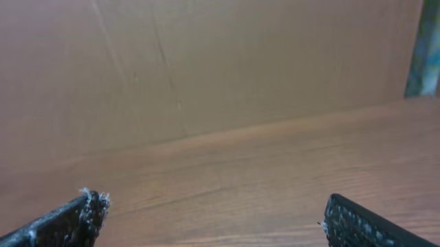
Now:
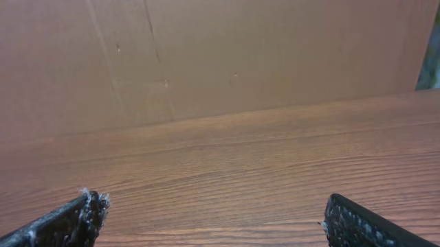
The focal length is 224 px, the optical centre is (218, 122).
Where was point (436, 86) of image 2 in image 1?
[424, 93]
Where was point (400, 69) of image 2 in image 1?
[389, 80]
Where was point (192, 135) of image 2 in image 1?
[205, 151]
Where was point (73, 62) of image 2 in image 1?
[96, 91]
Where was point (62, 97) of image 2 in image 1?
[88, 121]
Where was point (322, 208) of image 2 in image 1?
[319, 216]
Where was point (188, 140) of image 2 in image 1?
[203, 157]
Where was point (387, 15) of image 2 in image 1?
[374, 35]
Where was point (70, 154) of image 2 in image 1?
[100, 173]
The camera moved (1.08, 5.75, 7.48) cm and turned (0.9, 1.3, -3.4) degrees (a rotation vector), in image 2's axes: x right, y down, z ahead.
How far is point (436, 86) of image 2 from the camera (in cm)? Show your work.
Same point in image 1: (424, 93)
Lens distortion: small
Without the rotation = (424, 93) rotated by (-0.9, -1.3, 3.4) degrees = (416, 109)
Parallax in y = 109 - 86 = 23 px
Pixels from centre = 109 - 122 = -13 px
Depth = (focal length * move down - pixels from centre * move ahead) / parallax = (224 * 5.75 - (-13) * 7.48) / 23 = (1288 - (-97.24)) / 23 = 1385.24 / 23 = 60.2 cm
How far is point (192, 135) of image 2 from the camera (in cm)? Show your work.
Same point in image 1: (205, 151)
Lens distortion: small
Without the rotation = (205, 151) rotated by (-0.9, -1.3, 3.4) degrees = (198, 154)
Parallax in y = 154 - 135 = 19 px
Pixels from centre = 154 - 122 = 32 px
Depth = (focal length * move down - pixels from centre * move ahead) / parallax = (224 * 5.75 - 32 * 7.48) / 19 = (1288 - 239.36) / 19 = 1048.64 / 19 = 55.2 cm
